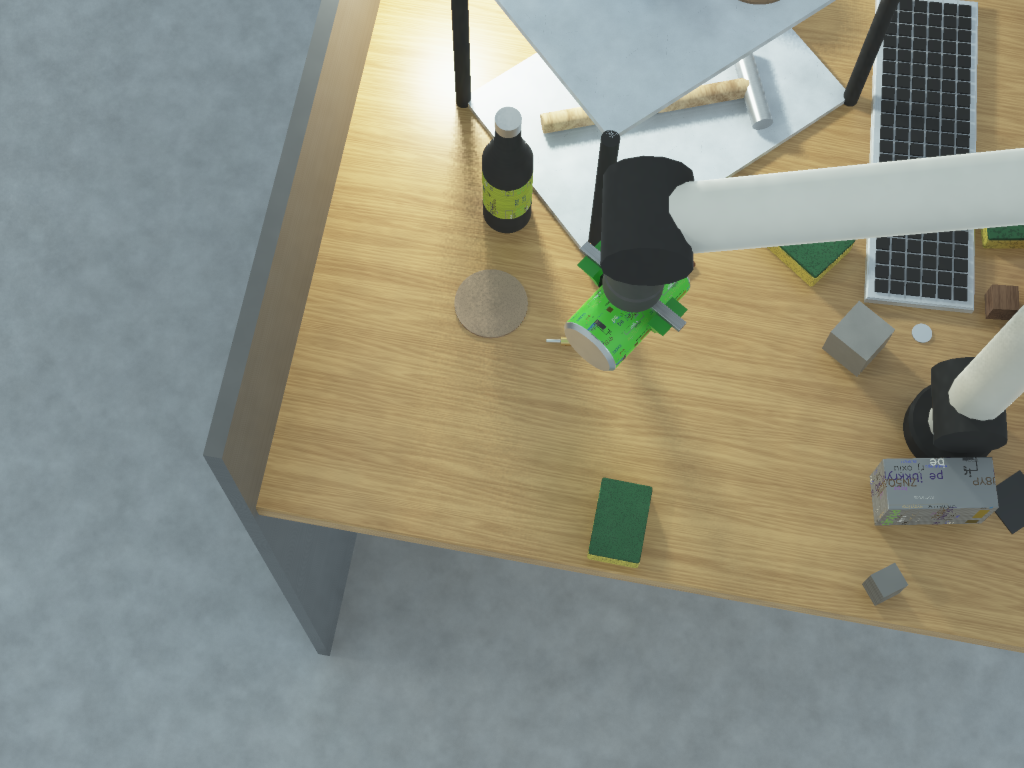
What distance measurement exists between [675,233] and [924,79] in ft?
2.682

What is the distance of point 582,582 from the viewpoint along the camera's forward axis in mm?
2725

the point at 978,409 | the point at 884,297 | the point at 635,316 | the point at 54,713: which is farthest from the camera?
the point at 54,713

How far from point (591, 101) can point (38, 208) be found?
1606mm

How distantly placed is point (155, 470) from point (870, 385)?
137.7 cm

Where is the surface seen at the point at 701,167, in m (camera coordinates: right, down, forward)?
(0.235, -0.269, 1.990)

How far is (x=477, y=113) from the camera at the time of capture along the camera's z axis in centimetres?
201.3

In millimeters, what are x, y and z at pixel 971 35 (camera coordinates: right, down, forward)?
(589, -447, 2053)

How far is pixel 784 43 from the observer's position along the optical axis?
6.731ft

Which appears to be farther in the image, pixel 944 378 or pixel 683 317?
pixel 683 317

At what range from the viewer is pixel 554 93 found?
202.4 cm

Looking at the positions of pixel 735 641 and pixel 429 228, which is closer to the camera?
pixel 429 228

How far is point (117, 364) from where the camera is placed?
2.853 meters

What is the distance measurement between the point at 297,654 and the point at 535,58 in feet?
3.756

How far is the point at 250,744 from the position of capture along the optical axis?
262.8 centimetres

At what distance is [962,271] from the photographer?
193.7 centimetres

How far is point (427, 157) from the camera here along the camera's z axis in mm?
2002

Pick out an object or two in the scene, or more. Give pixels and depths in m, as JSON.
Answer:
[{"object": "bottle", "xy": [507, 175], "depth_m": 1.830}, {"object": "block", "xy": [884, 584], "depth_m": 1.776}]
